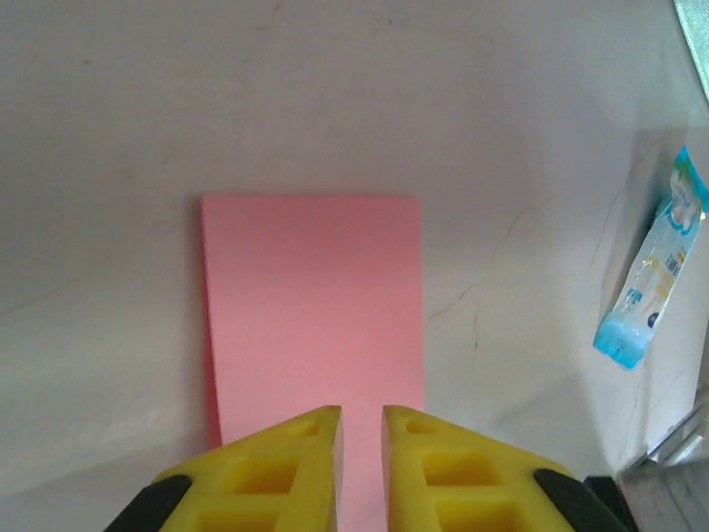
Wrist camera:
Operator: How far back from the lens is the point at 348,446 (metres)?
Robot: The distance from the camera to the point at 348,446 is 0.195 metres.
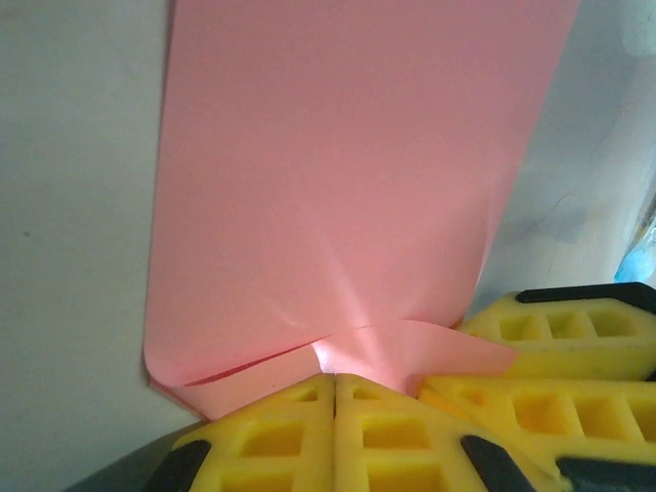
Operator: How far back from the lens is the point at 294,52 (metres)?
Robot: The distance from the camera to the point at 294,52 is 0.060 metres.
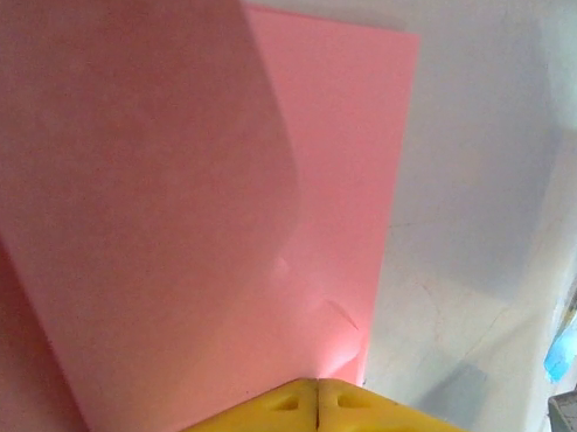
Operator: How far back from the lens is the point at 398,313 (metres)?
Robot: The distance from the camera to the point at 398,313 is 0.114 metres.
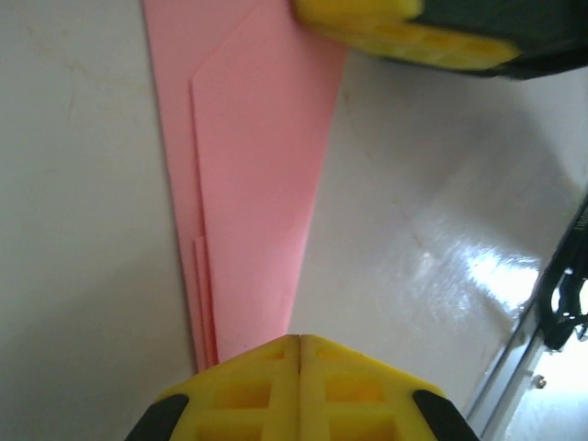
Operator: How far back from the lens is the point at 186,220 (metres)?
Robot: The distance from the camera to the point at 186,220 is 0.095 metres.
